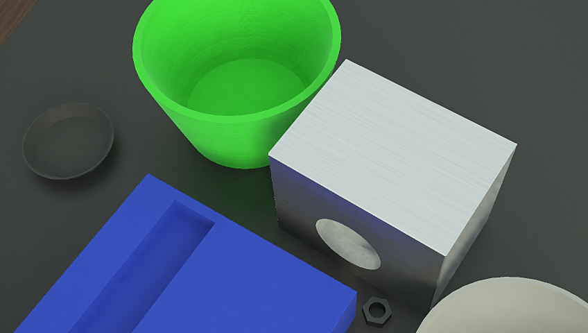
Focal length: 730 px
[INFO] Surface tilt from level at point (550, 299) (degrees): 80
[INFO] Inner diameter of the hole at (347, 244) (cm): 3.7
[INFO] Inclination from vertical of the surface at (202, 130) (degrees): 12
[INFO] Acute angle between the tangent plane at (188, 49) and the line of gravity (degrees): 13
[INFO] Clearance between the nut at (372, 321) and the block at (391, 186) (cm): 0.5
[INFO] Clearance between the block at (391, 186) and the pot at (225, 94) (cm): 0.4
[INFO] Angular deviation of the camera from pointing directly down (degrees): 31
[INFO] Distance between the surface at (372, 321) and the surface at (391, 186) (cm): 7.7
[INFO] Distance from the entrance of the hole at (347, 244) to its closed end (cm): 1.1
